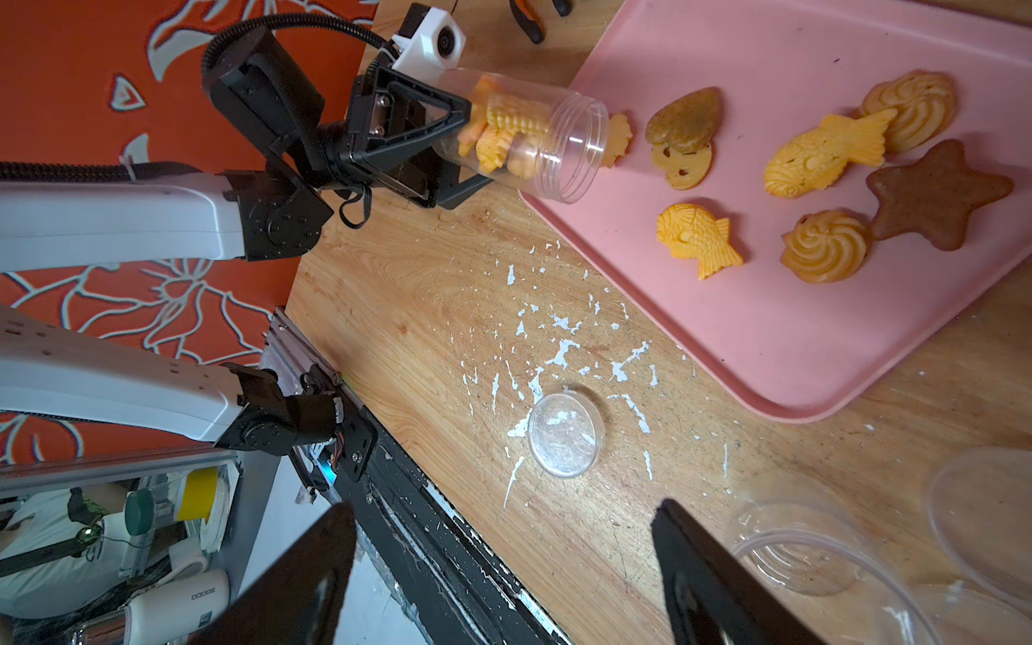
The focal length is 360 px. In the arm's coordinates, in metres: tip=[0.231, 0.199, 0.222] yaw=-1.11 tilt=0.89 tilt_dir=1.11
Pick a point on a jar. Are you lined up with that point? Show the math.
Jar: pixel (558, 145)
Where the gripper would land if lowered vertically: (682, 441)
Offset right in the picture: about -0.037 m
Offset up in the picture: about 0.177 m
Picture right, in the arm's axes = (cos(yaw), sin(yaw)) = (cos(-1.11), sin(-1.11)) = (0.445, -0.896)
Picture up, in the arm's axes = (-sin(yaw), cos(yaw)) = (0.896, 0.445)
Move = offset right * picture right + offset up * picture up = -0.037 * (0.445, -0.896) + 0.177 * (0.896, 0.445) = (0.142, 0.112) m
Target = tip + move = (0.231, 0.199) + (0.142, 0.112) = (0.373, 0.311) m
Distance to move = sqrt(0.142^2 + 0.112^2) = 0.181 m
Lined up (within 0.02 m)? 0.181 >= 0.02, so no
